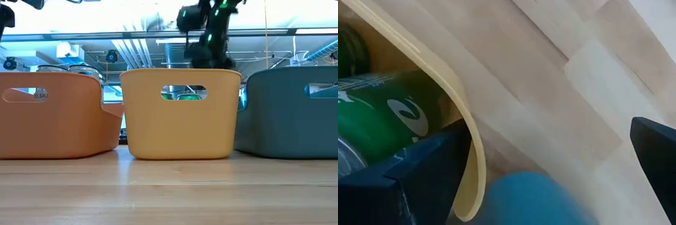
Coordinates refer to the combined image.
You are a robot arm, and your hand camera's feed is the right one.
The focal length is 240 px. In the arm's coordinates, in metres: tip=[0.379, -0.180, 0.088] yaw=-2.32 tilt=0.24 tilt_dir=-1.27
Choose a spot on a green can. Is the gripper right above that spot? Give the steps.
Green can: pixel (365, 125)
Going straight down, the gripper lands at: (531, 93)
Error right in the picture ~ -0.076 m
Error up in the picture ~ 0.007 m (measured parallel to the ground, though from here the point appears below the landing spot)
Picture right, in the arm's axes = (cos(yaw), sin(yaw)) = (cos(-2.32), sin(-2.32)) = (-0.681, -0.732)
Picture up, in the arm's axes = (-sin(yaw), cos(yaw)) = (0.732, -0.681)
Move = error right * picture right + error up * picture up = -0.076 * (-0.681, -0.732) + 0.007 * (0.732, -0.681) = (0.057, 0.051) m
New position = tip + move = (0.379, -0.180) + (0.057, 0.051) = (0.436, -0.129) m
Length of the move = sqrt(0.057**2 + 0.051**2) = 0.076 m
Lined up (within 0.02 m)? 0.076 >= 0.02, so no
